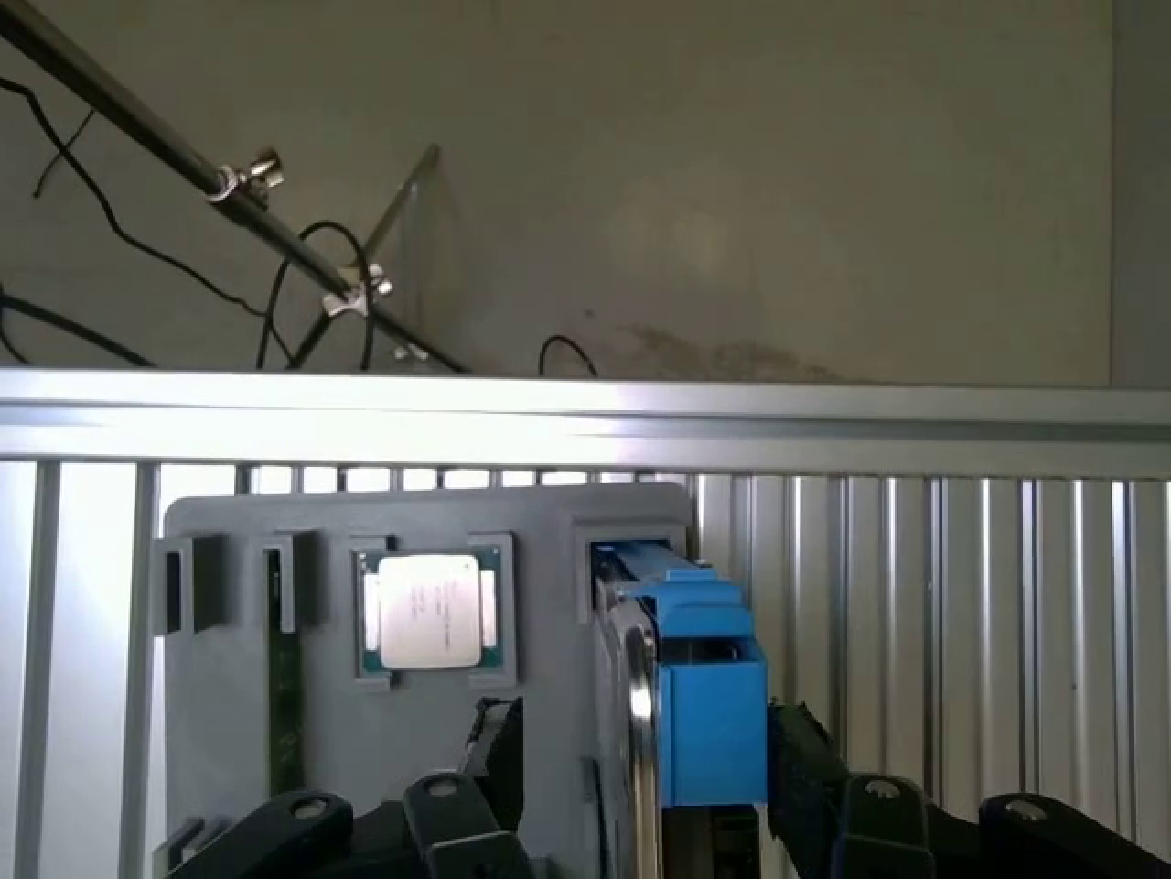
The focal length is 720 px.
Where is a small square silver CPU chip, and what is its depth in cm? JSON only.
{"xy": [429, 594], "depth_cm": 27.1}
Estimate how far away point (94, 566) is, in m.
0.284
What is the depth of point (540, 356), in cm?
114.3
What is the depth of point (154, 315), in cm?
112.8
